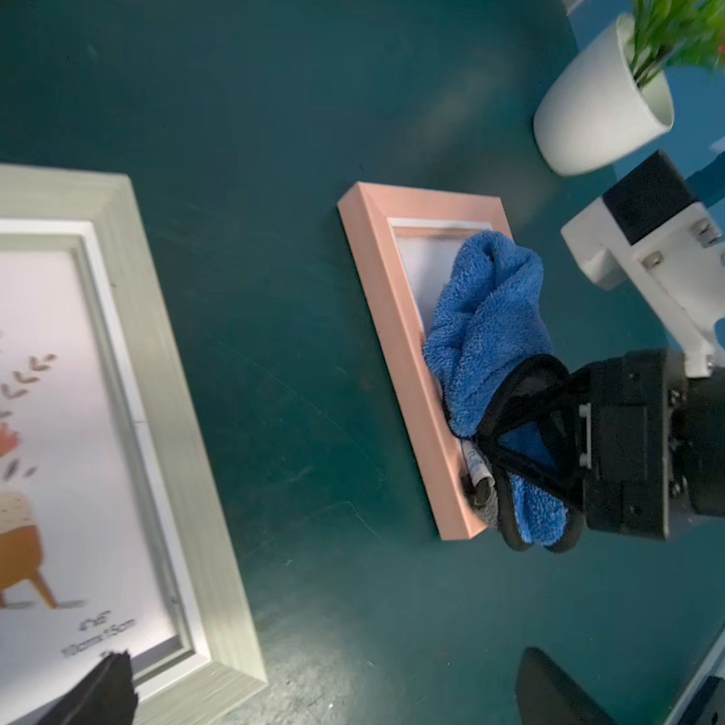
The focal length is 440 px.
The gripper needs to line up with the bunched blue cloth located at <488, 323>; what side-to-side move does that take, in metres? Right 0.083 metres.
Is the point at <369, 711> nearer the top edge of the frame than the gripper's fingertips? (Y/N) N.
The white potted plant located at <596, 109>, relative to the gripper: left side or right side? Right.
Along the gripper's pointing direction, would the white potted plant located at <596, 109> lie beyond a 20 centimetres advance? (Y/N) Y.
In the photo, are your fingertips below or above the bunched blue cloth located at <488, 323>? Below.
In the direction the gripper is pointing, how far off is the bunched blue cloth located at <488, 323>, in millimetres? Approx. 154 millimetres.
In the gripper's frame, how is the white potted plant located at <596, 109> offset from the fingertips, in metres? Right 0.215 metres; up 0.115 metres; forward 0.343 metres.
